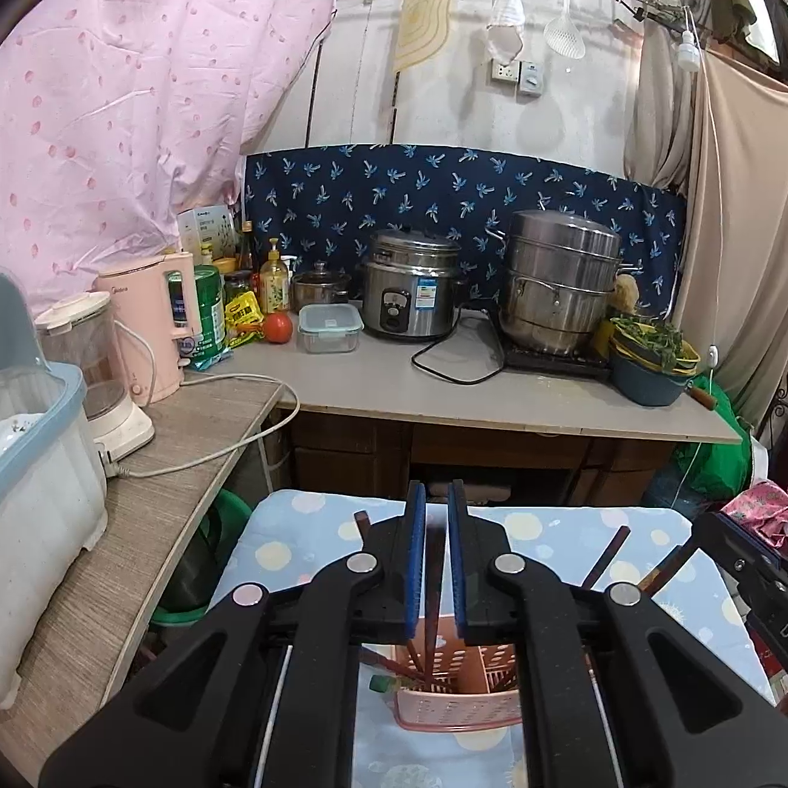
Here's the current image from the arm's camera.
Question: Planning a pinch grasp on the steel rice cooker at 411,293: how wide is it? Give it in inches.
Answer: 9.1 in.

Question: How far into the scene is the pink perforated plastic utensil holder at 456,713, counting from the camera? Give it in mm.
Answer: 202 mm.

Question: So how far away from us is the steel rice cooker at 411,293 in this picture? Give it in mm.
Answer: 854 mm.

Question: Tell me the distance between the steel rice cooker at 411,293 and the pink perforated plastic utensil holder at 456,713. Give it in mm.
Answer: 810 mm.

